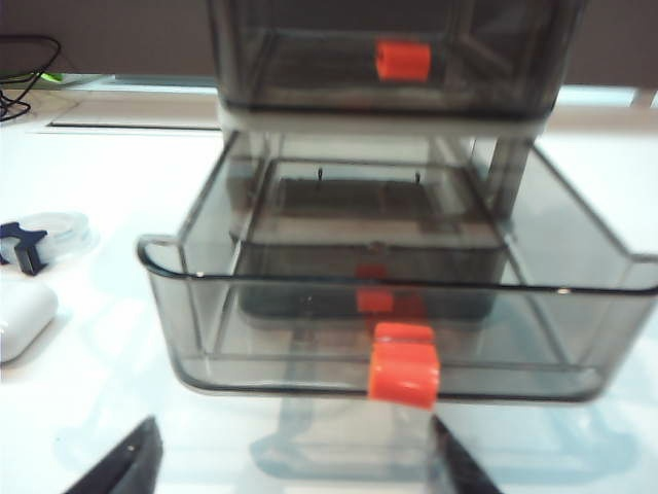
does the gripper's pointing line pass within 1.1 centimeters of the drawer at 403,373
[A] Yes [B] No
B
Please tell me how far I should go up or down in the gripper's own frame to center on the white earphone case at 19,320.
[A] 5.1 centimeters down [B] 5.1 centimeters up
A
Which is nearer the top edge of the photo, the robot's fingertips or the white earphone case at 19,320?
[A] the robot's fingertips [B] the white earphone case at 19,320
B
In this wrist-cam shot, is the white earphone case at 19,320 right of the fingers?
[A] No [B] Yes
A
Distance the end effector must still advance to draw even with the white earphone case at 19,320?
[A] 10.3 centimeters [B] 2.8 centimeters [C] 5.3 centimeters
A
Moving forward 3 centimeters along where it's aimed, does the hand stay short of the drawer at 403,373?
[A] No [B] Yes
A
